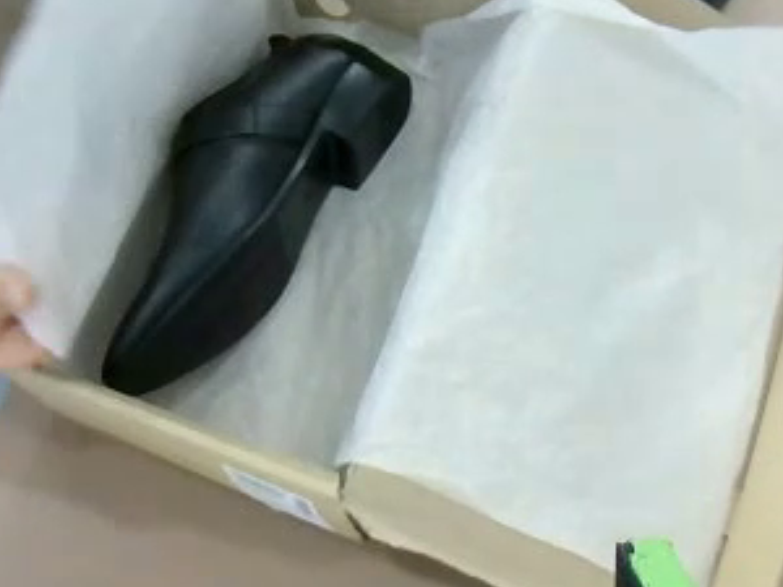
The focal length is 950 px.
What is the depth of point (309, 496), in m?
0.41
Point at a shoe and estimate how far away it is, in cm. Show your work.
Position in the image: (319, 108)
Edge pixels: (170, 166), (296, 258)
Size in pixels = sqrt((296 - 170)**2 + (258 - 166)**2) = 156 px
Physical size ~ 9.1 cm
Depth = focal length * physical size / size in pixels = 950 * 9.1 / 156 = 55.4 cm
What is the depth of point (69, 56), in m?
0.43
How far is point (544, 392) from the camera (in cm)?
44.4
